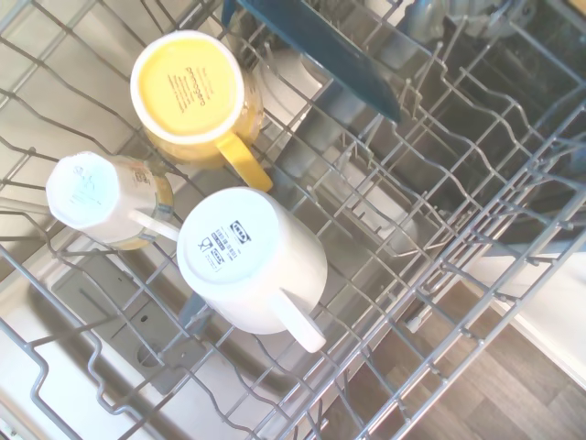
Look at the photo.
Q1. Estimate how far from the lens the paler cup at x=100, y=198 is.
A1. The paler cup at x=100, y=198 has a depth from the camera of 416 millimeters.

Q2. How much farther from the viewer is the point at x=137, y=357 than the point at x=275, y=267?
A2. Compared with the point at x=275, y=267, the point at x=137, y=357 is farther from the lens by 314 millimeters.

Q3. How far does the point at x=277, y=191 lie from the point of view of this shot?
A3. The point at x=277, y=191 sits 501 millimeters from the camera.

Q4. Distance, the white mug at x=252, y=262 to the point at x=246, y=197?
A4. Measured in 3D, the distance from the white mug at x=252, y=262 to the point at x=246, y=197 is 50 millimeters.

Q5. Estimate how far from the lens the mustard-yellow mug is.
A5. The distance from the camera to the mustard-yellow mug is 402 millimeters.

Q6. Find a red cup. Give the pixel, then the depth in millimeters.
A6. I can't tell, because I don't see any red cup.

